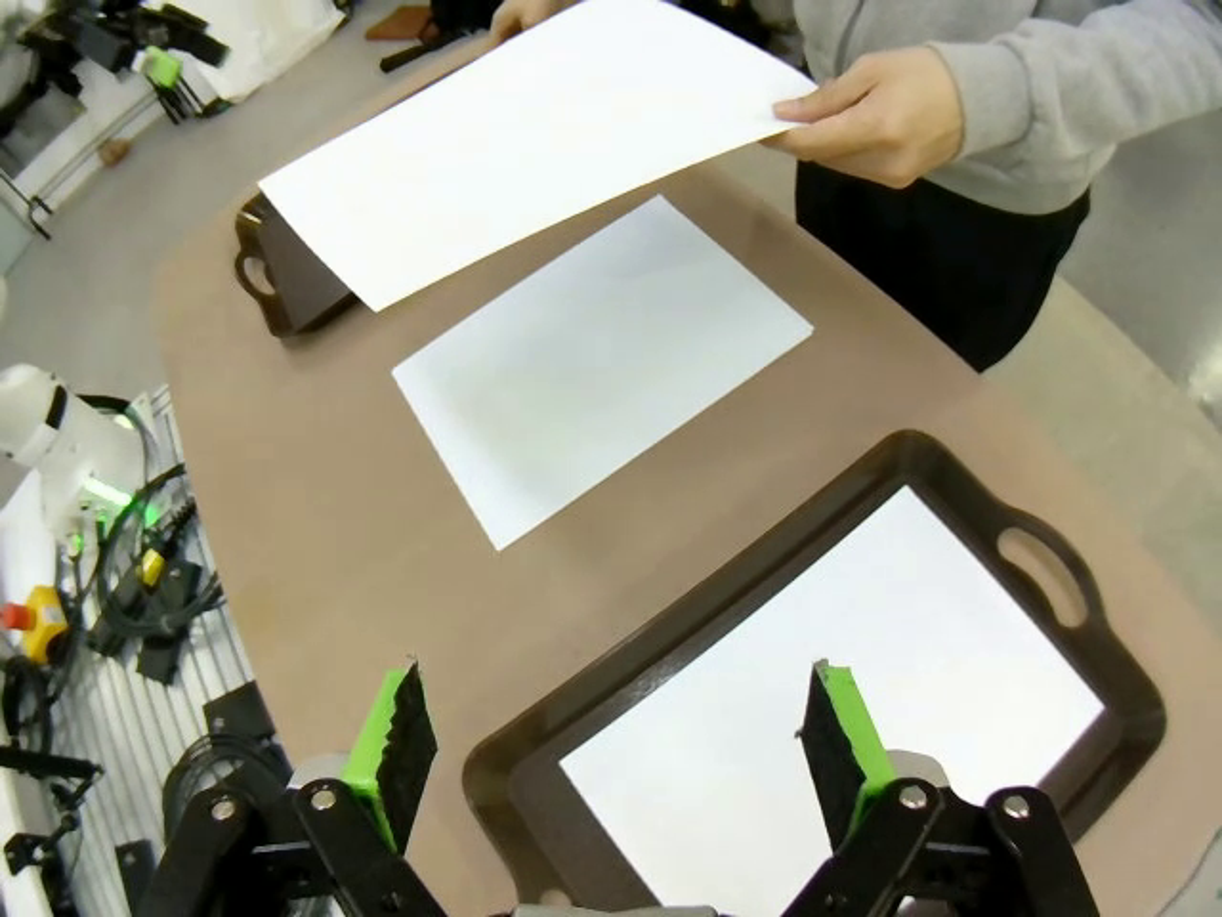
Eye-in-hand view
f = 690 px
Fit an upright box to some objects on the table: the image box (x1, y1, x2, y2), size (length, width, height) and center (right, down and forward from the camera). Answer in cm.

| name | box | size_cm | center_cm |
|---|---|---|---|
| dark brown tray | [464, 432, 1167, 909] | [42.2, 29.0, 2.4] | [14.3, 17.9, 37.5] |

